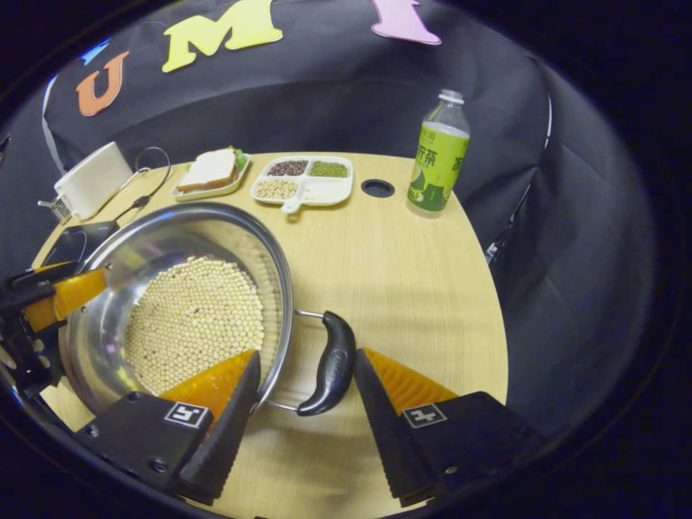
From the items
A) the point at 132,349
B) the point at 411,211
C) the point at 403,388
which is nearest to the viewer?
the point at 403,388

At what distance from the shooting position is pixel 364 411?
0.525 feet

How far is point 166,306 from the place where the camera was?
0.671 ft

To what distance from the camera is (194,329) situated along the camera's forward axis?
19.5 centimetres

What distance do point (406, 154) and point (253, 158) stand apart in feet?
1.350

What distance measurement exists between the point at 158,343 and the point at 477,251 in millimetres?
419

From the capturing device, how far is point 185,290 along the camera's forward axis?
221 mm

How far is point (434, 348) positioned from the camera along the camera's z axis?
7.93 inches

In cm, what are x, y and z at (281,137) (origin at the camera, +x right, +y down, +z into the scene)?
(-16.0, -38.1, 53.4)

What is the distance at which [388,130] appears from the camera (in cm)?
52.5

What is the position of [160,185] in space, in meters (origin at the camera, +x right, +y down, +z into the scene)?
(-0.424, -0.206, 0.389)

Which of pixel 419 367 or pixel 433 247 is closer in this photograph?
pixel 419 367

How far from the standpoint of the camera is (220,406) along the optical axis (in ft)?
0.224

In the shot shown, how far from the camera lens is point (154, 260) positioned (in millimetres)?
218

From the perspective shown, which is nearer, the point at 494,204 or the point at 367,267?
the point at 367,267

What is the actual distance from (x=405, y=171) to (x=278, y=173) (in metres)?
0.244

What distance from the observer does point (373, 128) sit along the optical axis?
523mm

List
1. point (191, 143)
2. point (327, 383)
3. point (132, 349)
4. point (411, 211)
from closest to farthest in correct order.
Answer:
1. point (327, 383)
2. point (132, 349)
3. point (411, 211)
4. point (191, 143)

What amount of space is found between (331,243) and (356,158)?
27.3cm

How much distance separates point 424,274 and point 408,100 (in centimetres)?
51.1

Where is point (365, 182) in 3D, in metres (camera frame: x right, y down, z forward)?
(0.038, -0.152, 0.384)

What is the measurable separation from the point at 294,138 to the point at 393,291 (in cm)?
54.0

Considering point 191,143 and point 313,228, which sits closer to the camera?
point 313,228
